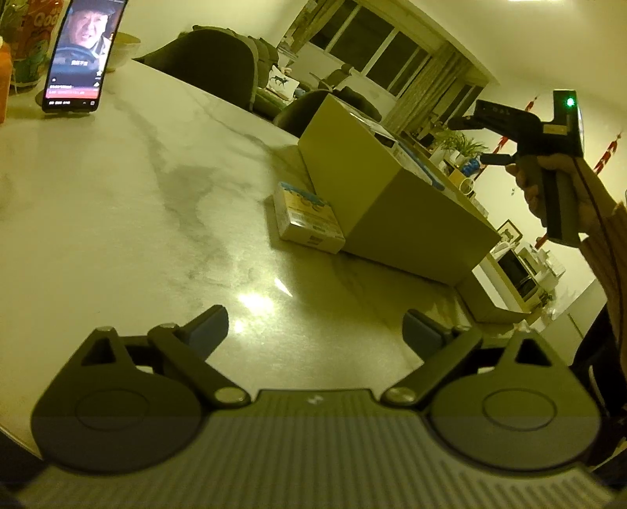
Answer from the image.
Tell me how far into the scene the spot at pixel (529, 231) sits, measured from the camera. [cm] 222.3 cm
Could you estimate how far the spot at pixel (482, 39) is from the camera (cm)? 266.8 cm
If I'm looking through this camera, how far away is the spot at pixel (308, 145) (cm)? 46.3 cm
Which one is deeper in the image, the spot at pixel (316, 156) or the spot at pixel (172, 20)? the spot at pixel (172, 20)
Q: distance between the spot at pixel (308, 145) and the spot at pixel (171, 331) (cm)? 42.2 cm
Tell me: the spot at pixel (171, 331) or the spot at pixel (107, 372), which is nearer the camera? the spot at pixel (107, 372)
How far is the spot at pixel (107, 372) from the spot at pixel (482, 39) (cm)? 439.5 cm
